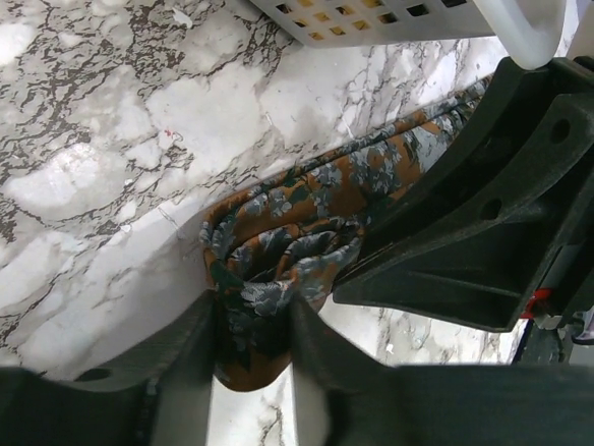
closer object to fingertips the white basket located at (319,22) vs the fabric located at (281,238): The fabric.
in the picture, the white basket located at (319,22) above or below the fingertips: Above.
